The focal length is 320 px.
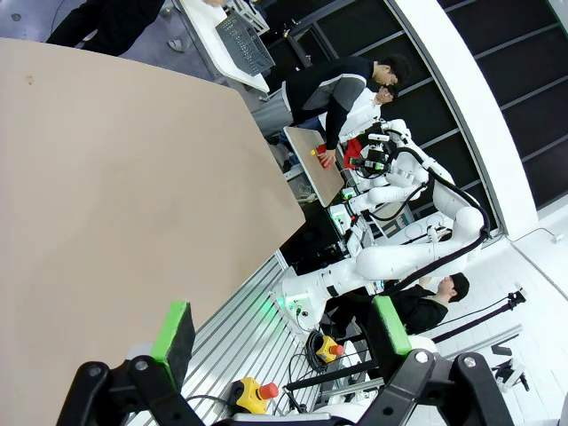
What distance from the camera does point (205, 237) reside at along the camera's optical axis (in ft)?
2.112

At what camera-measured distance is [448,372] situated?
0.312 feet

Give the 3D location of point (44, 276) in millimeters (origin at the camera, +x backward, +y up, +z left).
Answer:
(-309, -70, 287)

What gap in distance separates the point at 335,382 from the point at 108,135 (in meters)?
1.063

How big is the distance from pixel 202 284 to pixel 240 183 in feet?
1.259

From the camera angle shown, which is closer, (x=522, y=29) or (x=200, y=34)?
(x=200, y=34)

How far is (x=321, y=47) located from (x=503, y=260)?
3469 millimetres

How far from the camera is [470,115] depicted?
3251 millimetres

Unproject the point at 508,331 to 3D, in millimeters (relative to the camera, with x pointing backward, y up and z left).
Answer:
(-767, -345, -683)

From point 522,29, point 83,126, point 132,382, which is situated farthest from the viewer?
point 522,29

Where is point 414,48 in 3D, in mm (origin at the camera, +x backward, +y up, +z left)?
(-3235, 2013, -1562)

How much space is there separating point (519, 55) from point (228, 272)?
424.5 centimetres

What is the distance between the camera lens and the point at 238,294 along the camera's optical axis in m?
0.893

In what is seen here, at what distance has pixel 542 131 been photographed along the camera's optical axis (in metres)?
3.036

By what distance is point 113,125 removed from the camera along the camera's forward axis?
520mm

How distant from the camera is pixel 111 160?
48.9cm

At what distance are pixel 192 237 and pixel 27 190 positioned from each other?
32.8cm

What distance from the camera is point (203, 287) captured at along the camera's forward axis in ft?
1.870

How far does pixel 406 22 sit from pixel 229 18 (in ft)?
9.254

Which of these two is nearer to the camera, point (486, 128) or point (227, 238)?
point (227, 238)

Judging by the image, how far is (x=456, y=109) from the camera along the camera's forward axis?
10.882 feet

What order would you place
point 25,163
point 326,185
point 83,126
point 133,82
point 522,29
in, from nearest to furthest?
point 25,163 → point 83,126 → point 133,82 → point 326,185 → point 522,29

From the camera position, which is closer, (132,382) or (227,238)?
(132,382)
